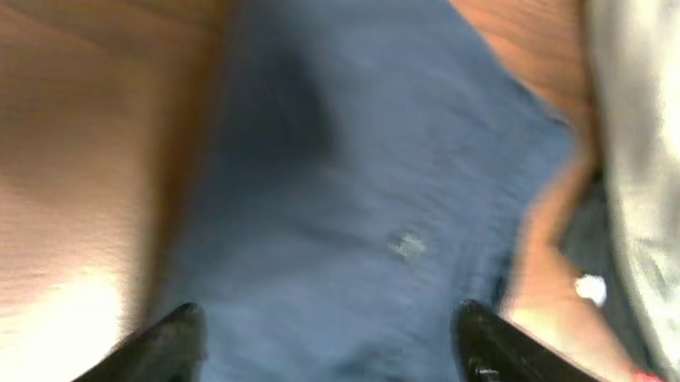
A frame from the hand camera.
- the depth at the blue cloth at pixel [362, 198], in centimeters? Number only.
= 22
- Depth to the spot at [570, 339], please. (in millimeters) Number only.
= 360
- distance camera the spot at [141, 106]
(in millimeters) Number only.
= 159
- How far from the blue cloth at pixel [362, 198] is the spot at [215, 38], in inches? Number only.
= 4
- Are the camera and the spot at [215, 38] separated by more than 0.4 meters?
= no
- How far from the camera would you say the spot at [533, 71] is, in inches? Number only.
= 12
